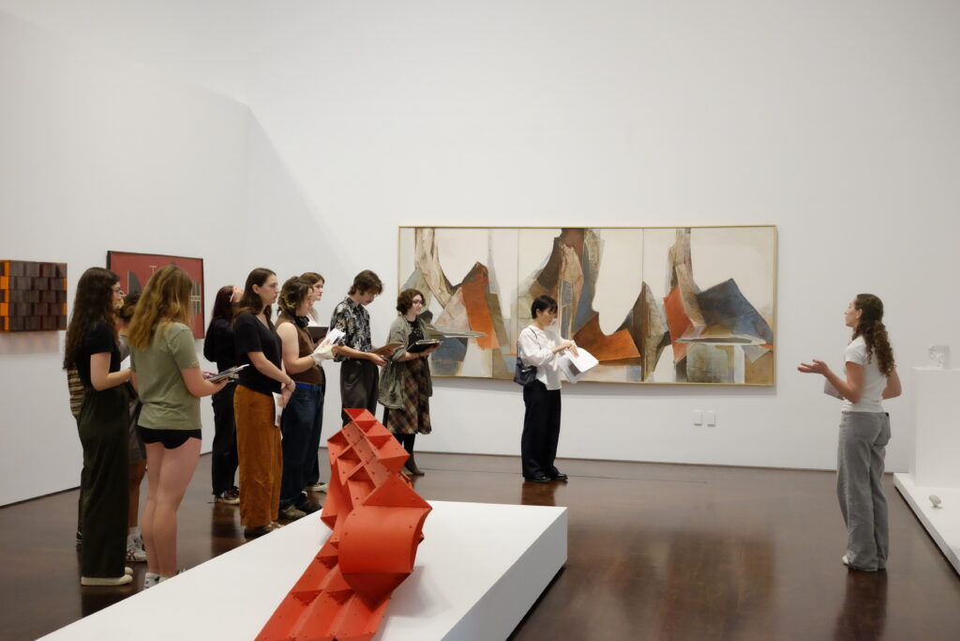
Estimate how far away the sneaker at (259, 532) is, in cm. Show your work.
Edges: (243, 531), (276, 527)
Actual size across the line of sight ≈ 21.5 cm
Size in the image = √((276 - 243)² + (531 - 527)²) = 33 px
Focal length ≈ 1090 px
Distance from the camera = focal length × actual size / size in the image = 1090 × 21.5 / 33 = 710.2 cm
